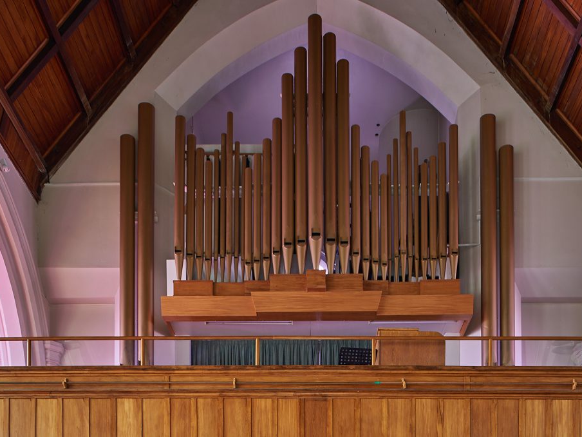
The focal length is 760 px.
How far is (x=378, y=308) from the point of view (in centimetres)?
691

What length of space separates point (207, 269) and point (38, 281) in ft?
5.49

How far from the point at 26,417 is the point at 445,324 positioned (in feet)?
13.2

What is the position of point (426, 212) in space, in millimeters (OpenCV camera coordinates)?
(1283, -58, 7197)

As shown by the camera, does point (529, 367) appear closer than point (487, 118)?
Yes

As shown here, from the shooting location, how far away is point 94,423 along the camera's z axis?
532 centimetres

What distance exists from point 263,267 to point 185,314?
83 cm

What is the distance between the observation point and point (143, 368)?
5.42m

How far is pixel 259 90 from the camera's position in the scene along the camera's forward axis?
9798 mm

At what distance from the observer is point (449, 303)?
272 inches

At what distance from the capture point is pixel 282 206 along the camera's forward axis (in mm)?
7121

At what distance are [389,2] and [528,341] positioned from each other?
370 centimetres

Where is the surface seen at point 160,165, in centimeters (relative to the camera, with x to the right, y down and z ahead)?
(-131, -54, 767)

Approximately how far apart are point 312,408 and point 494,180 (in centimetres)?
312

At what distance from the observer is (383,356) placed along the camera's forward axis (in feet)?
18.2

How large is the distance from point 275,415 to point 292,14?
4481mm

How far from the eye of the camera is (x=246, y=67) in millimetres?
8360

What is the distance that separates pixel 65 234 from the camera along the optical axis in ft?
24.5

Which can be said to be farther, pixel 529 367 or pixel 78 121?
pixel 78 121

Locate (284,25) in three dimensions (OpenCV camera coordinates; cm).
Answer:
(-7, -205, 809)
